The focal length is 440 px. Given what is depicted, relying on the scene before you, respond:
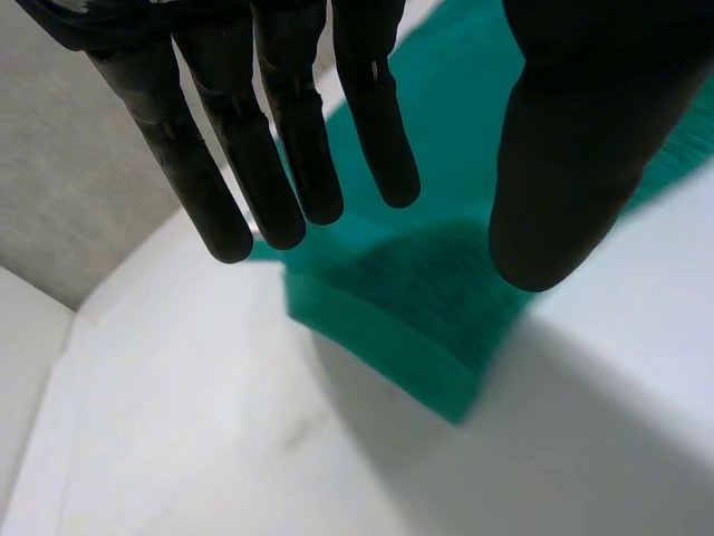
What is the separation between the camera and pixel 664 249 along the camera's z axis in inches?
6.75

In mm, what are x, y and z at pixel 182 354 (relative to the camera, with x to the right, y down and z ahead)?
(-140, 66, 348)

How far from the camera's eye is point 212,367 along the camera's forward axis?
307 millimetres

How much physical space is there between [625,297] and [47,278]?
76.1 centimetres

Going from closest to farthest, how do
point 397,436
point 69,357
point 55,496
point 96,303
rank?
point 397,436 < point 55,496 < point 69,357 < point 96,303

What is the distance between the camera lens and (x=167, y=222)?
69.1 cm

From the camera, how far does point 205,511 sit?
220 mm

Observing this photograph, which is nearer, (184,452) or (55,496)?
(184,452)

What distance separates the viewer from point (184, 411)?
0.293 meters

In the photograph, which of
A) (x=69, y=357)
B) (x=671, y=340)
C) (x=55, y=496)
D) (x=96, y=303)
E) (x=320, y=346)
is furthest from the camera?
(x=96, y=303)

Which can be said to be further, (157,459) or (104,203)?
(104,203)

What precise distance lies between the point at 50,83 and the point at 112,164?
122mm

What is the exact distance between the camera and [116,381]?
39.2 centimetres

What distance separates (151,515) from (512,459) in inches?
8.07

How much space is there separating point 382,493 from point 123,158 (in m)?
0.644

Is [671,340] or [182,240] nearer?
[671,340]

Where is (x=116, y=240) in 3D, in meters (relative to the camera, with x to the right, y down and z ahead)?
(-0.379, -0.049, 0.683)

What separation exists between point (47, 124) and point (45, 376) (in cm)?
33.9

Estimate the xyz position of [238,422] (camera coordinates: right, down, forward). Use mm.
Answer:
(-69, 86, 250)

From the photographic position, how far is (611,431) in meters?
0.142

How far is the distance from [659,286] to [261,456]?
0.637 ft

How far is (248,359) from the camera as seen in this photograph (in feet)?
0.941

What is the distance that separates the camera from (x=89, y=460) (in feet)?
1.074
